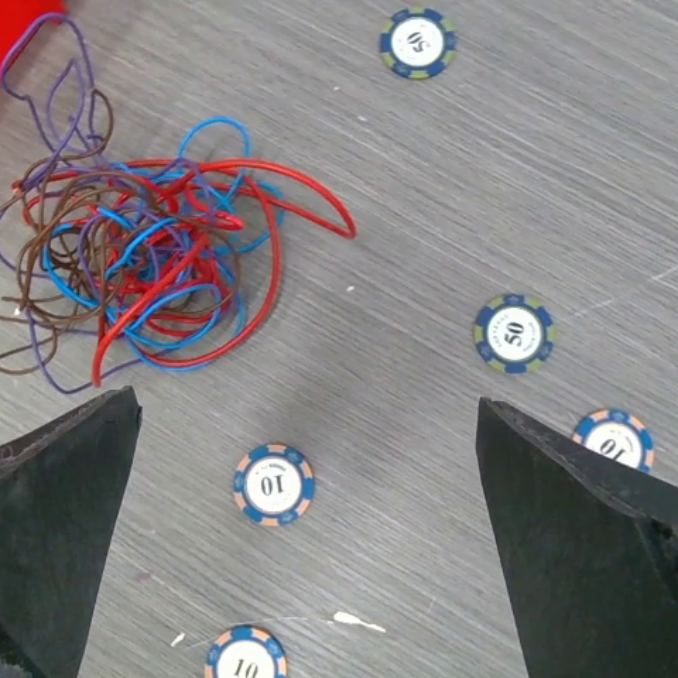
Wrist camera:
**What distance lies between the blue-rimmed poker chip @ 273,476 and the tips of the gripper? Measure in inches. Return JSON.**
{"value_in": 6.5}

